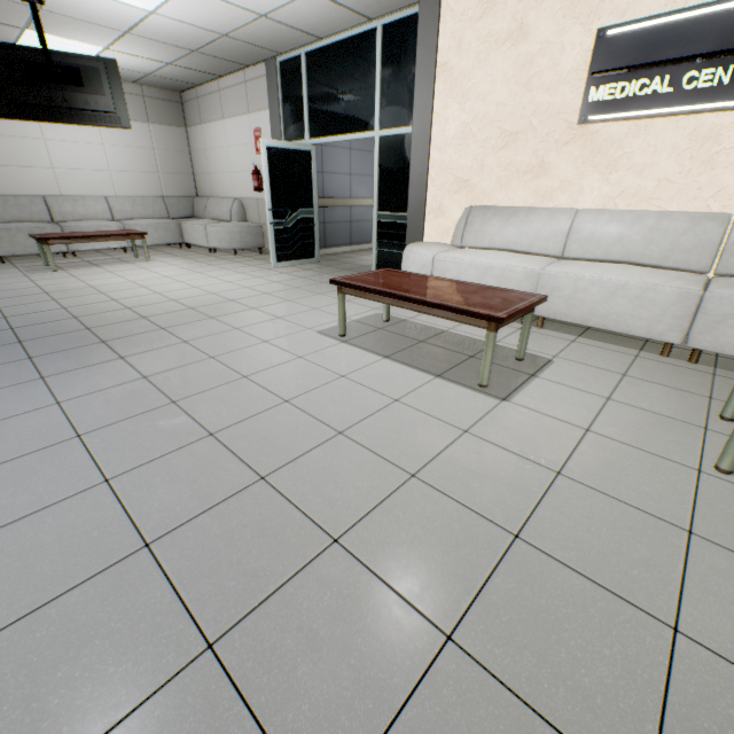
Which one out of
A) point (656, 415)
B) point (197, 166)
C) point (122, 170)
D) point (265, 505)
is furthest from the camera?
point (197, 166)

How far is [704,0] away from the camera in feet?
9.59

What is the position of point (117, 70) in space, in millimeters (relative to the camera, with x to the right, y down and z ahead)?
(-3534, -4200, 5199)

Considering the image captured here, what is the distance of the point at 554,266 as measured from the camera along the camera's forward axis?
3527mm

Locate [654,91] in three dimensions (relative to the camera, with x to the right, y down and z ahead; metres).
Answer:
(2.53, -2.43, 3.23)

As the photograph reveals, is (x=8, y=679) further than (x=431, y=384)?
No

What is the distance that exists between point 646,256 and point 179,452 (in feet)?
13.6

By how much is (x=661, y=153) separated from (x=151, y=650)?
4.90m

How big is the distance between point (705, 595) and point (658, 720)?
1.68 ft

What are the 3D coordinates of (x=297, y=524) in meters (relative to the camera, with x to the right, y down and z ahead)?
(-0.28, 0.63, 1.48)

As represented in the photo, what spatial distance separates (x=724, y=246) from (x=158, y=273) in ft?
23.1

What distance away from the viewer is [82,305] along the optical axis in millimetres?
4254

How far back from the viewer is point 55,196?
7398 mm

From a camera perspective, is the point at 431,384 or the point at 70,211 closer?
the point at 431,384

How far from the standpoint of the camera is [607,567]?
1326 mm

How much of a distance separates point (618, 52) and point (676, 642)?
448 cm

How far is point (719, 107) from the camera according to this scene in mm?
3004

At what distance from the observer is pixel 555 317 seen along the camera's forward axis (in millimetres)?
3553

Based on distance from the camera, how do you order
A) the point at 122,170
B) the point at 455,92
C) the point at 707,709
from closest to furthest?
the point at 707,709 → the point at 455,92 → the point at 122,170

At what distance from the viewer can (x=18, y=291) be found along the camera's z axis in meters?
4.79

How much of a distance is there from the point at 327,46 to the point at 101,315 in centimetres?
507

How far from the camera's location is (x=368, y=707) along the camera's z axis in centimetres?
95

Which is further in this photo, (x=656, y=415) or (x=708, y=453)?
(x=656, y=415)
